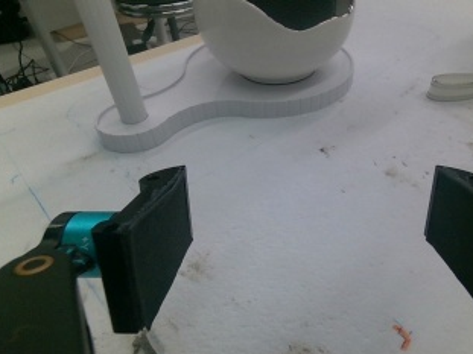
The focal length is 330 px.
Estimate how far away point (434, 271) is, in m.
0.174
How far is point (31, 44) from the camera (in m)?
2.009
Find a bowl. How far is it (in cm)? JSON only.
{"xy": [274, 38], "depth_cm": 24.5}
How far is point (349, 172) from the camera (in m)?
0.232
